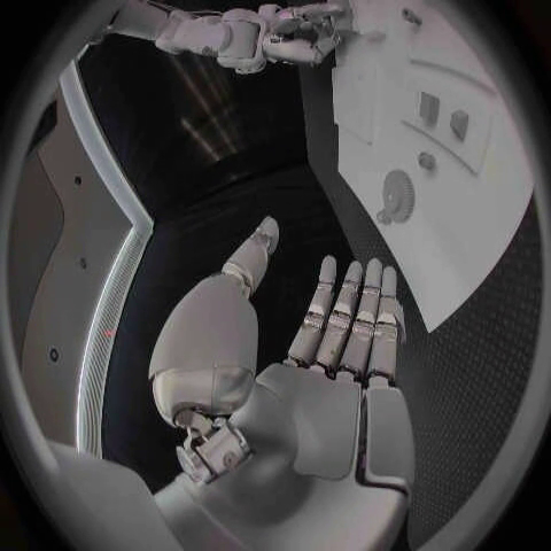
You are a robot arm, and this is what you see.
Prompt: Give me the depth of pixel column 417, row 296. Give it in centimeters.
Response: 16.8

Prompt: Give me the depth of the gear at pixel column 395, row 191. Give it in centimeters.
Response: 15.0

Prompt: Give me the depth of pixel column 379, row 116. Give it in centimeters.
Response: 14.1

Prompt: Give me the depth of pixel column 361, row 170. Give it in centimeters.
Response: 23.3

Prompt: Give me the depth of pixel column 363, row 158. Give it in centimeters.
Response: 21.5

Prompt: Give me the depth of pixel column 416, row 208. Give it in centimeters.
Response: 13.9

